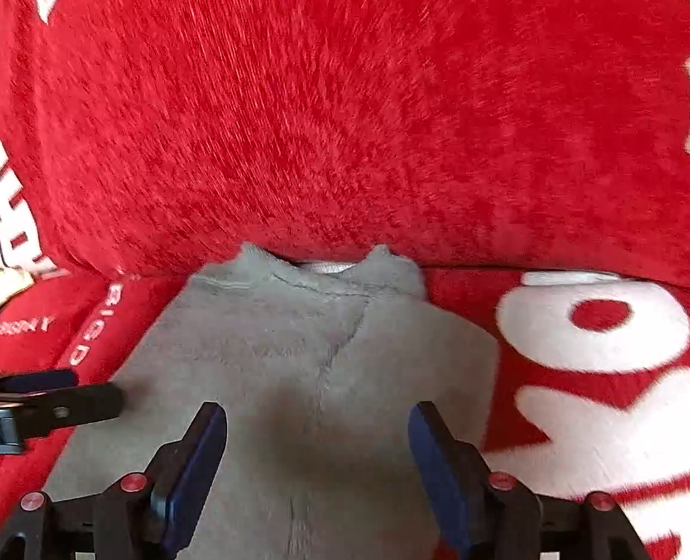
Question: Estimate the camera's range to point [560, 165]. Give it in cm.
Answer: approx. 13.5 cm

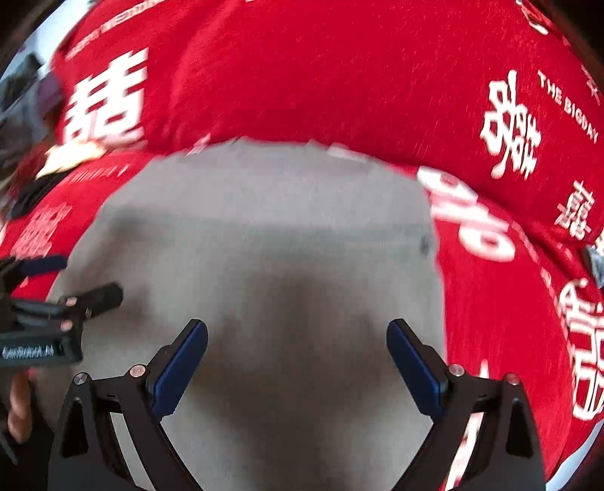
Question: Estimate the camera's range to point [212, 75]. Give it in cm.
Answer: approx. 28.9 cm

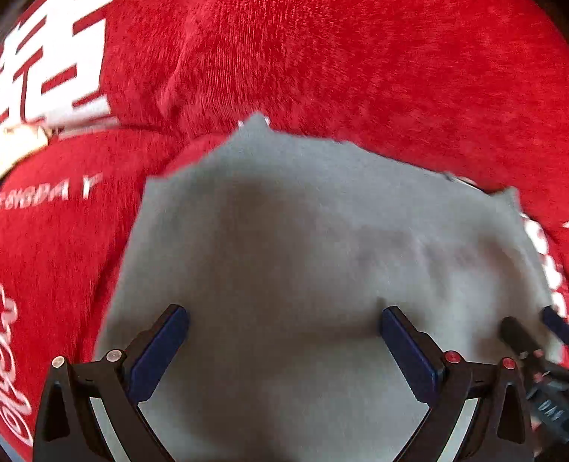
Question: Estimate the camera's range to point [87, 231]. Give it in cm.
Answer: approx. 17.7 cm

